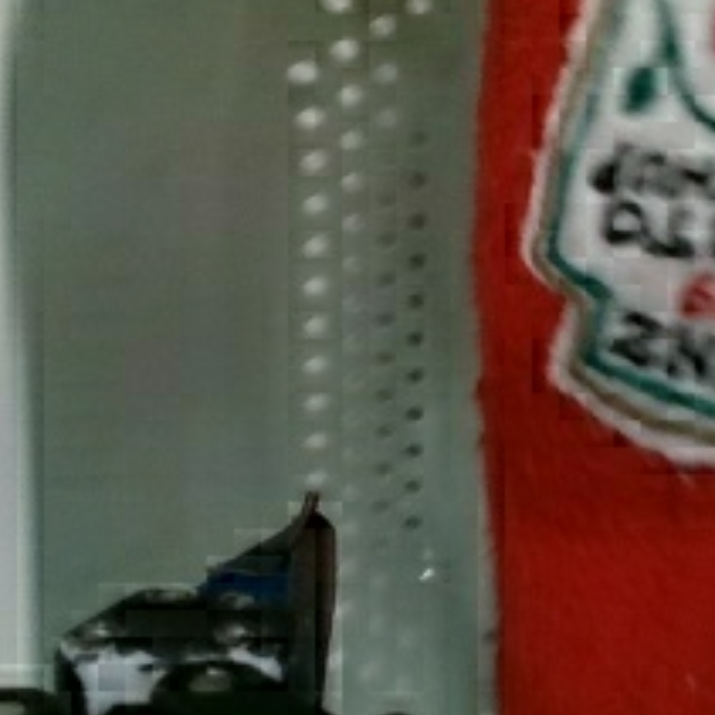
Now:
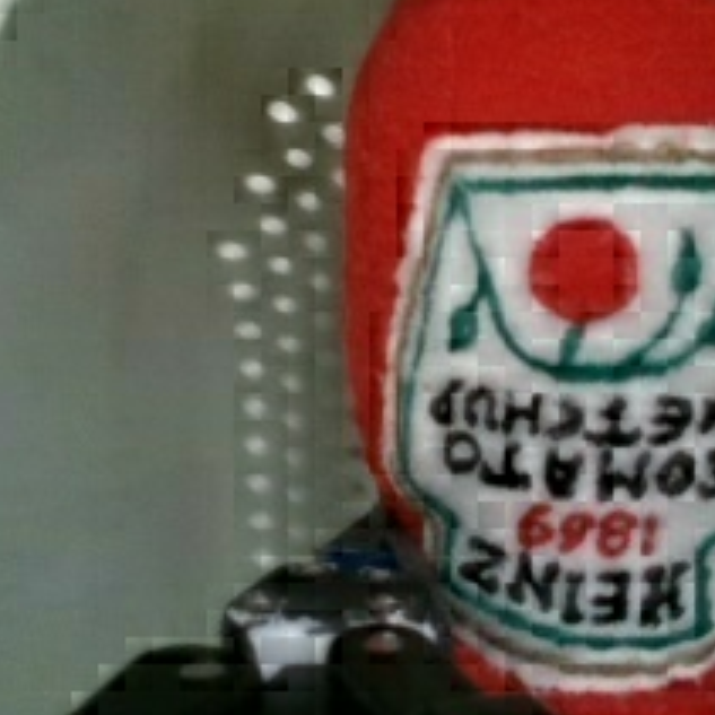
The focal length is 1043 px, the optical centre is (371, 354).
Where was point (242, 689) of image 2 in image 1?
on the gripper
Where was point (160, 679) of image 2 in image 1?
on the gripper
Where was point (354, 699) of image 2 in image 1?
on the gripper
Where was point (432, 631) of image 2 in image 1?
on the gripper
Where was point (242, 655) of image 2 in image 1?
on the gripper
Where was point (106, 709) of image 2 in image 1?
on the gripper
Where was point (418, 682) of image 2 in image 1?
on the gripper
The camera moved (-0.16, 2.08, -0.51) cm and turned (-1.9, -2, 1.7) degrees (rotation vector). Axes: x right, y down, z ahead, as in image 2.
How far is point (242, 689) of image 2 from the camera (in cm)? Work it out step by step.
In image 1: it moves with the camera, so can't triangulate
Depth ≈ 10.2 cm
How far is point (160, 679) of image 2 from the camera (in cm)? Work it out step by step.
In image 1: it moves with the camera, so can't triangulate
Depth ≈ 10.4 cm
